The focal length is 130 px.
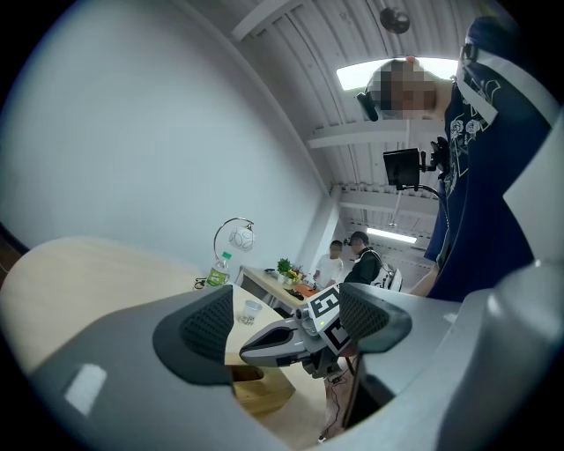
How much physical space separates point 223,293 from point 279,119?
6.658ft

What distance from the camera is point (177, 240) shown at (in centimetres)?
93.3

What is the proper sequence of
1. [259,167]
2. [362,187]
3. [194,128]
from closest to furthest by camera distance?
[194,128], [259,167], [362,187]

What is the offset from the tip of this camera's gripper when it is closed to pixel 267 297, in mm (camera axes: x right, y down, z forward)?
(-254, 1026, 1699)

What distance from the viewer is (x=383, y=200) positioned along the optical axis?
2286mm

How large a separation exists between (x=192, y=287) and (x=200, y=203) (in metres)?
0.795

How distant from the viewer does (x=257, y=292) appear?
1.692 metres

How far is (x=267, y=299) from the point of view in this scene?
71.28 inches

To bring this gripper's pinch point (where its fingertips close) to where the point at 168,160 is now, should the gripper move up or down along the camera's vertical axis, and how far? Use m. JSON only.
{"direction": "up", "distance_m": 0.541}

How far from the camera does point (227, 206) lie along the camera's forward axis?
1233 millimetres

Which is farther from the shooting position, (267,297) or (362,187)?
(362,187)

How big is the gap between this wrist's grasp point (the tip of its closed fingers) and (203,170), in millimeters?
1239

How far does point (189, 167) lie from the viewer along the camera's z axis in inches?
35.75

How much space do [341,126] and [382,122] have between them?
54.2 cm

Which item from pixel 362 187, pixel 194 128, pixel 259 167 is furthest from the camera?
pixel 362 187

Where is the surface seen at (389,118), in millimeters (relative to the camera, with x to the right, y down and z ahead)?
(1297, -1314, 1123)

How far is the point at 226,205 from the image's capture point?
1217 millimetres

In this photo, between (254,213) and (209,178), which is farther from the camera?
(254,213)

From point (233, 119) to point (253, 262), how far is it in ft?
5.270

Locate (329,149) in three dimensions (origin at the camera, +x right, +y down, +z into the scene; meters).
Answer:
(0.803, -1.343, 2.129)

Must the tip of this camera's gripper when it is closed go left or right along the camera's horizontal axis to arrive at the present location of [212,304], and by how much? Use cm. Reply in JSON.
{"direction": "left", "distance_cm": 5.0}

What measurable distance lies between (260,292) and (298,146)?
7.161ft

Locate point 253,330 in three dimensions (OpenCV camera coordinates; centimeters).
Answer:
(-11.1, 38.6, 39.9)

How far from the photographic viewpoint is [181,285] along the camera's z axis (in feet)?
1.431

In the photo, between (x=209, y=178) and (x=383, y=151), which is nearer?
(x=209, y=178)

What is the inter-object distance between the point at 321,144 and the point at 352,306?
7.015 feet

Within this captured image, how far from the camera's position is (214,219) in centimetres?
115.8
